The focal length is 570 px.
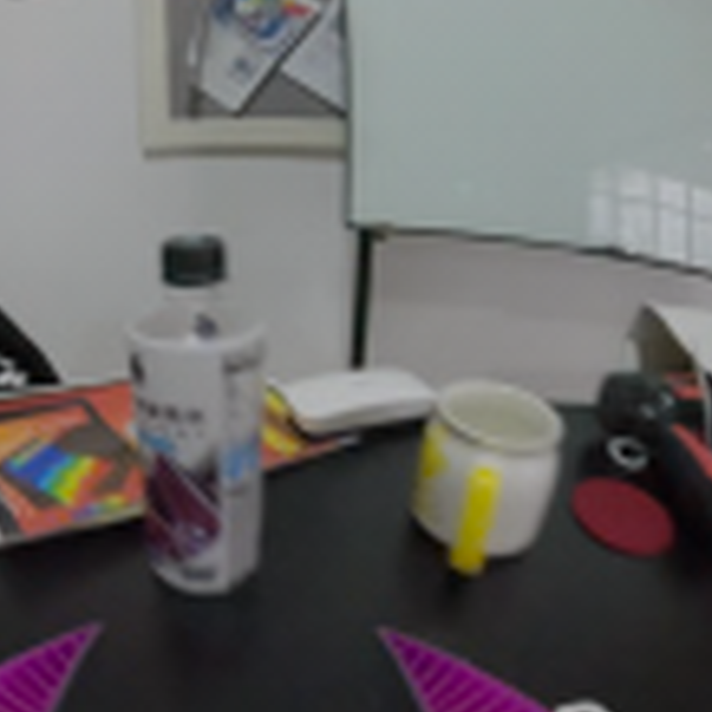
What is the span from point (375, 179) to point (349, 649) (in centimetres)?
61.8

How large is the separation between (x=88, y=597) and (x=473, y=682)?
0.786ft

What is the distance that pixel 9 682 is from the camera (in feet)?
0.321

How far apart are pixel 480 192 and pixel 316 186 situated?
1.592 feet

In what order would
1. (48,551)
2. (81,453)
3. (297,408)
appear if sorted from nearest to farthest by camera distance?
(48,551)
(81,453)
(297,408)

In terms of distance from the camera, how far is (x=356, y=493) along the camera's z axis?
397 mm

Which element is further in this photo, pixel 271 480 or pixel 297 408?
pixel 297 408

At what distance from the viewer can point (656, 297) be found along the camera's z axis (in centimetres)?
134.0

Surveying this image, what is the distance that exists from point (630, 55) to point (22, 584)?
100.7 cm

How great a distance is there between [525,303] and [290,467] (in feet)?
3.367

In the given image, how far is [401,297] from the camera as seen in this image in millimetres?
1280

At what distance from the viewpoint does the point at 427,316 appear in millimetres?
1304

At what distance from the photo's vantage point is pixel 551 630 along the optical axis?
28.9 cm

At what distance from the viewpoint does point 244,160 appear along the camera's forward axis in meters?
1.124

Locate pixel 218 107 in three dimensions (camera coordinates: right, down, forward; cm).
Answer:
(-25.5, -51.2, 106.4)

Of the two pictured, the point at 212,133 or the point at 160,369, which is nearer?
the point at 160,369

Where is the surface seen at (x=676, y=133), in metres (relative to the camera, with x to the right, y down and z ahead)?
(0.545, -0.374, 0.772)

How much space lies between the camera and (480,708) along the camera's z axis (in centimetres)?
10.8

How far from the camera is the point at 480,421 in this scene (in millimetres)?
384

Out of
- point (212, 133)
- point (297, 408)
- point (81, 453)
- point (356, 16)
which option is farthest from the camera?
point (212, 133)

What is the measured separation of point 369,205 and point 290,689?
2.075 ft

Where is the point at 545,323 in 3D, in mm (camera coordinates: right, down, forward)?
(464, -87, 1340)

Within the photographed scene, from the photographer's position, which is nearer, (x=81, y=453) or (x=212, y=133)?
(x=81, y=453)
